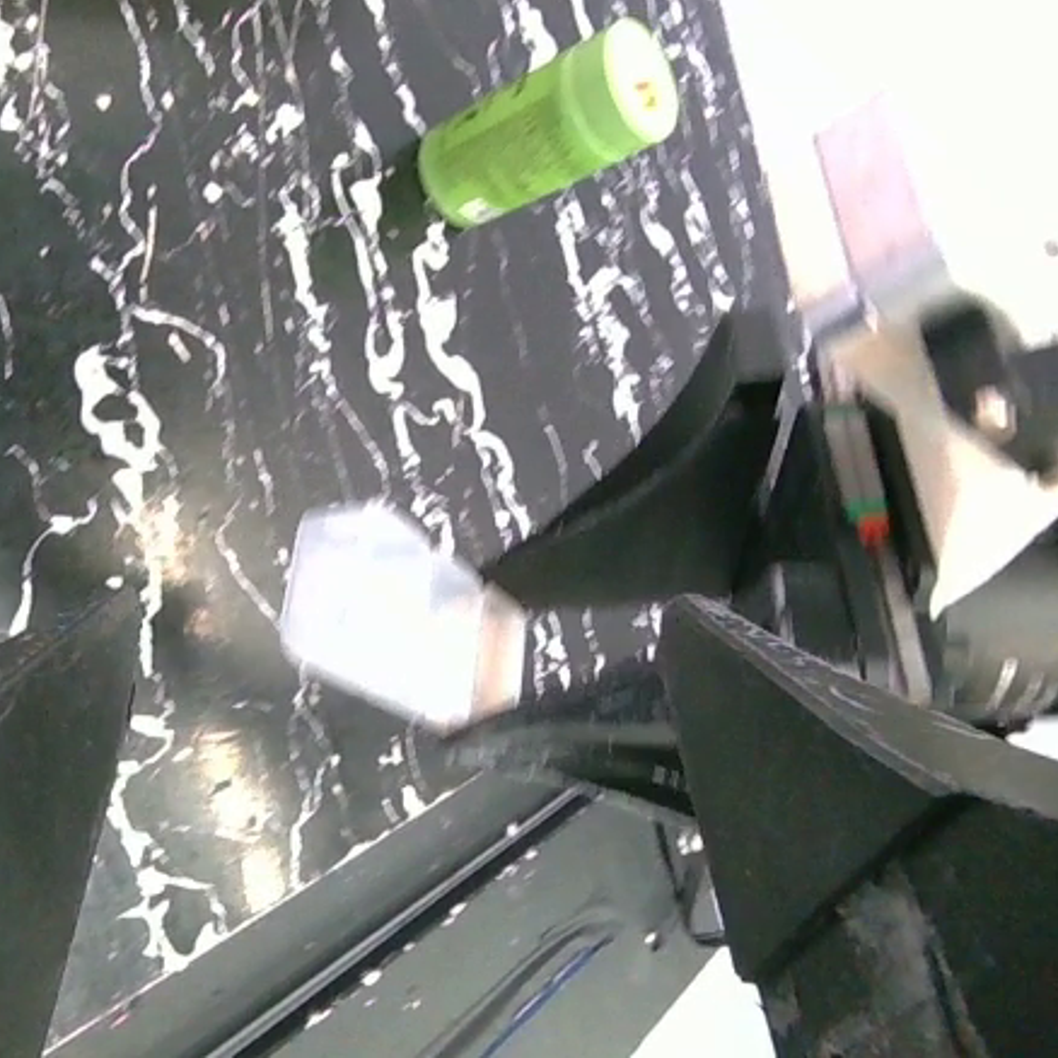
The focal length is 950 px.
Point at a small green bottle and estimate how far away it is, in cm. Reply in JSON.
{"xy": [602, 102], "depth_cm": 36.5}
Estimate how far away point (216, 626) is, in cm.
32.8
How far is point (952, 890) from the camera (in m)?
0.07
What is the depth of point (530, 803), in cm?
43.5
